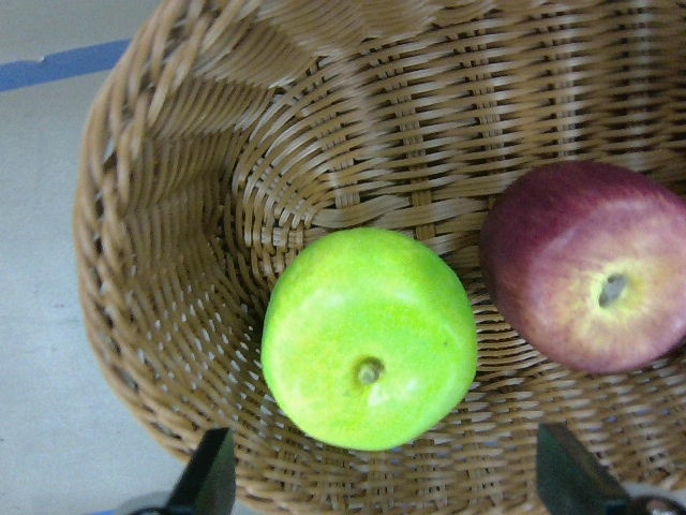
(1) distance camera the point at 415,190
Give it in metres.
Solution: It's 0.222 metres away.
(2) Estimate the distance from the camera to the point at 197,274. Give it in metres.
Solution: It's roughly 0.213 metres from the lens.
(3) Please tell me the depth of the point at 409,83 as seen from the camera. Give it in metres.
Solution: I'd estimate 0.209 metres.
